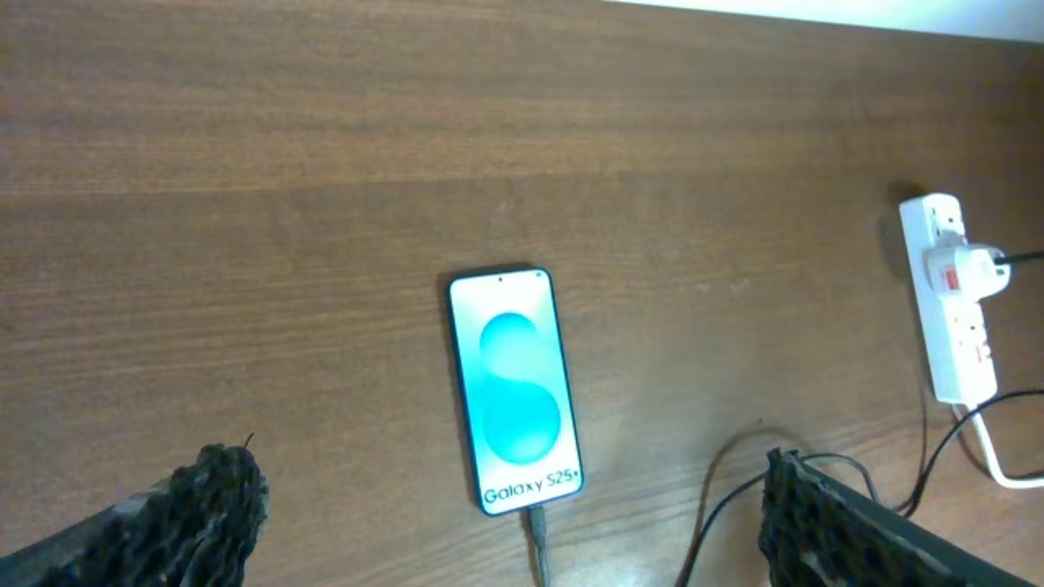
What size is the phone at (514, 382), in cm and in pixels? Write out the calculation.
Actual size: about 15.7 cm
Edge pixels: (497, 273), (533, 504)
Size in the image = sqrt((533 - 497)^2 + (504 - 273)^2) = 234 px
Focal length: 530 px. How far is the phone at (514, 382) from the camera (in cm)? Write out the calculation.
Distance from the camera = focal length * actual size / size in the image = 530 * 15.7 / 234 = 35.6 cm
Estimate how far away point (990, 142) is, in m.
0.619
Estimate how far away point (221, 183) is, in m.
0.320
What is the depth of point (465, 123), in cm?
38.2
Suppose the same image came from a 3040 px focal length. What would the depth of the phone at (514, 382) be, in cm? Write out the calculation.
Distance from the camera = focal length * actual size / size in the image = 3040 * 15.7 / 234 = 204.0 cm
